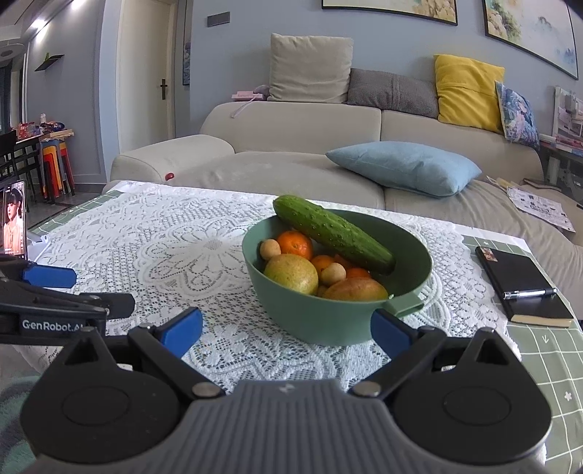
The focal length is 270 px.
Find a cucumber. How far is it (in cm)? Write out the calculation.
Position in the image: (331, 227)
Edge pixels: (276, 198), (394, 267)
Span in the image = √((394 - 276)² + (267 - 198)²) = 137 px
True span ≈ 15.9 cm
Depth = focal length × true span / span in the image = 270 × 15.9 / 137 = 31.3 cm
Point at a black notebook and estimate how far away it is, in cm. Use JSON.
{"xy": [521, 284], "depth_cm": 31.4}
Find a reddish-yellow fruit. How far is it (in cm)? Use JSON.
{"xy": [355, 289], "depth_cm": 24.6}
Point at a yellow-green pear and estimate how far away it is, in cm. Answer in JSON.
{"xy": [291, 274], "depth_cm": 26.7}
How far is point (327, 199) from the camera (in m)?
0.679
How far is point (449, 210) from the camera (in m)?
0.640
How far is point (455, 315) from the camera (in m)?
0.287
